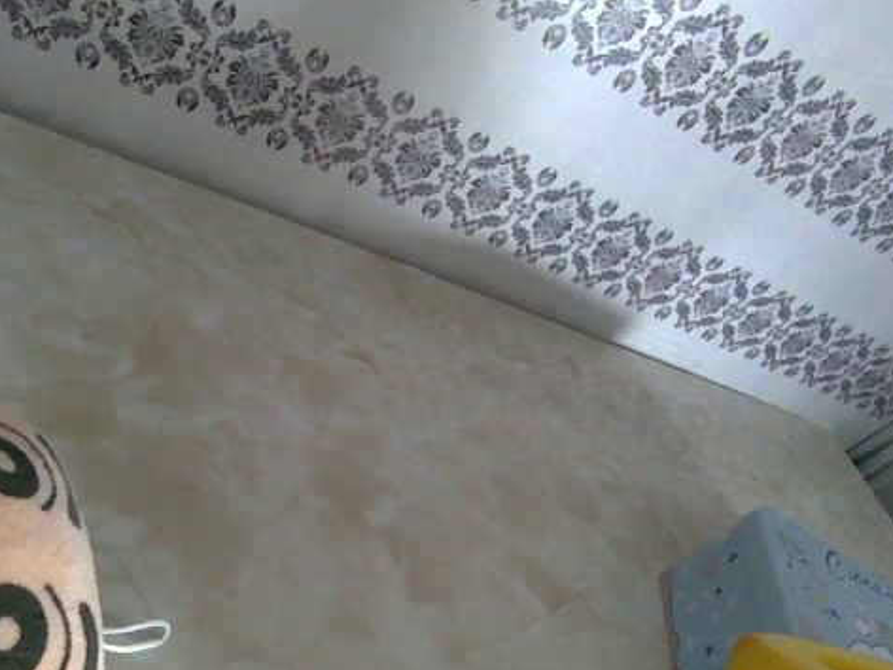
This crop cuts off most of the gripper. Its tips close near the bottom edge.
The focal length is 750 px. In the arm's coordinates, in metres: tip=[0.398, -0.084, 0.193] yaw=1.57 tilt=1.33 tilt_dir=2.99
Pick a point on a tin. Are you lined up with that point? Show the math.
Tin: at (814, 599)
Where the gripper would land if it went straight down: below the image
Gap right in the image ≈ 0.331 m
Gap up in the image ≈ 0.167 m
Image right, in the arm's axes = (cos(yaw), sin(yaw)) = (cos(1.57), sin(1.57)) = (0.001, 1.000)
Image up, in the arm's axes = (-sin(yaw), cos(yaw)) = (-1.000, 0.001)
Move = gap right · image right + gap up · image up = 0.331 · (0.001, 1.000) + 0.167 · (-1.000, 0.001) = (-0.167, 0.331) m
New position = tip + move = (0.398, -0.084) + (-0.167, 0.331) = (0.231, 0.247) m
Length of the move = √((-0.167)² + 0.331²) = 0.371 m
Lined up (within 0.02 m)? 0.371 ≥ 0.02, so no
